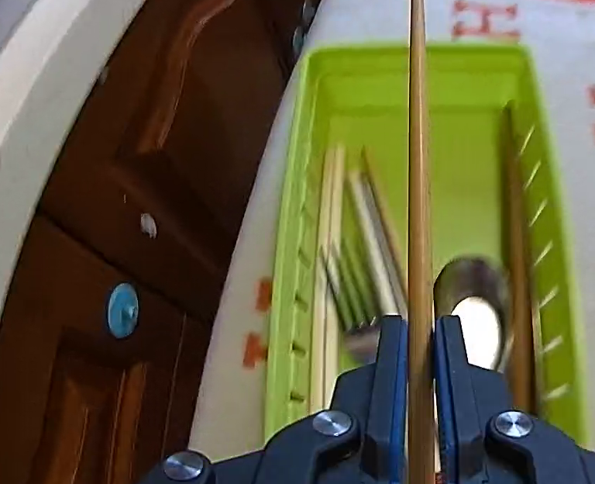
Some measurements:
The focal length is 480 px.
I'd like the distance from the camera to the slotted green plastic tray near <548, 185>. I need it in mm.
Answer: Approximately 180 mm.
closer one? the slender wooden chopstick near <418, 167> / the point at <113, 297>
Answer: The slender wooden chopstick near <418, 167>.
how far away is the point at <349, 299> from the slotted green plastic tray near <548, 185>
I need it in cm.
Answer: Approximately 10.3 cm.
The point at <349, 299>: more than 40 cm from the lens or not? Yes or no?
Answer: No.
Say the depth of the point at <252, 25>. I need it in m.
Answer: Approximately 0.478 m.
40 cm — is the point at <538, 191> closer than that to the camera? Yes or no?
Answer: Yes.
